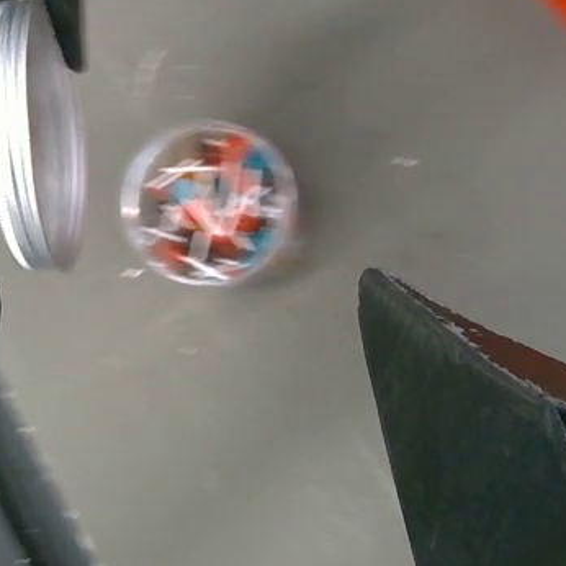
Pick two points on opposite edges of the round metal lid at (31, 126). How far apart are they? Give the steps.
Real span ~ 7.9 cm
Edges: (19, 2), (46, 269)
Span in the image = sqrt((46 - 19)**2 + (269 - 2)**2) = 268 px
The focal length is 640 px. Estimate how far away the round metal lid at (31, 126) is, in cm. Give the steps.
Depth = focal length * real span / span in the image = 640 * 7.9 / 268 = 18.9 cm
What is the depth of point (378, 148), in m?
0.402
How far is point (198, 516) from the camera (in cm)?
39.0
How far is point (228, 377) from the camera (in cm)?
40.0
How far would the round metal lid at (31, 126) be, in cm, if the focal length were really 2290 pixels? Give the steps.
Depth = focal length * real span / span in the image = 2290 * 7.9 / 268 = 67.5 cm
